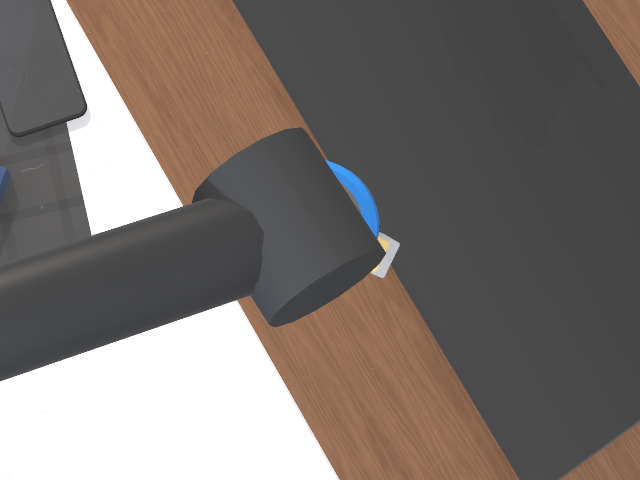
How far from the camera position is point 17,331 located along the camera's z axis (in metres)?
0.783

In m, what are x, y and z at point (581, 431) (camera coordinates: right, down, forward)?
(0.260, 0.191, 1.581)

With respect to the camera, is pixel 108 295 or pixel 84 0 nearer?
pixel 108 295

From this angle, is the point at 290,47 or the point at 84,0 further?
the point at 84,0

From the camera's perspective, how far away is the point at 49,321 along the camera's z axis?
0.788 meters

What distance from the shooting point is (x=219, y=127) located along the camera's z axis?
6.960 feet

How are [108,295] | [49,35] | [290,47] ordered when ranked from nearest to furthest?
[108,295]
[49,35]
[290,47]

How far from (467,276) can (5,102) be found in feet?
1.799

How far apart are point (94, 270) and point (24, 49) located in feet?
2.200

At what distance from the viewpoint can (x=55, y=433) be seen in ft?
4.407

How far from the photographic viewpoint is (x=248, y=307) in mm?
2057

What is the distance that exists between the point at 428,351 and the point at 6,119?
803 mm

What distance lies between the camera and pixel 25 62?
55.94 inches

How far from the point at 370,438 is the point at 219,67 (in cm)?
54.0

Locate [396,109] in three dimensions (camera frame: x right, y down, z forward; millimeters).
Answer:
(78, -133, 1615)

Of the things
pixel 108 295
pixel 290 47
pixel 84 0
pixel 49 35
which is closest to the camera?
pixel 108 295

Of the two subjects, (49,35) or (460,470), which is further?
(460,470)

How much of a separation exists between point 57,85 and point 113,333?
0.648 metres

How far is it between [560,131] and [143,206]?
40.2cm

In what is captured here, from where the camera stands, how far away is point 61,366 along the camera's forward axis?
135.8cm

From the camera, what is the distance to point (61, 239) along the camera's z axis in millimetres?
1387

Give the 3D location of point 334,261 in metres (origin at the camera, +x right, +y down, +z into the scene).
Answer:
(0.007, 0.011, 0.816)

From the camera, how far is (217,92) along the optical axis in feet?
7.002
